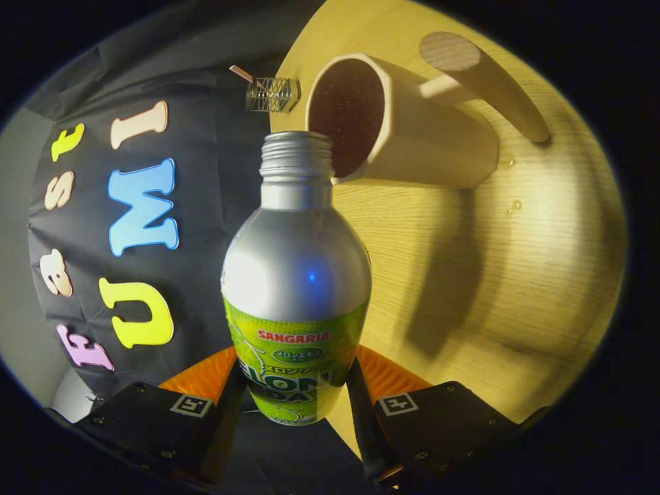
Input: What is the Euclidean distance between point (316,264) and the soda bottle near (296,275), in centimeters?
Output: 0.8 cm
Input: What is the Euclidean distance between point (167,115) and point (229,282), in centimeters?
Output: 92.2 cm
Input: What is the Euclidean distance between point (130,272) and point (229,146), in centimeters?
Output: 61.6 cm
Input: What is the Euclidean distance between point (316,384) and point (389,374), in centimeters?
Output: 3.9 cm
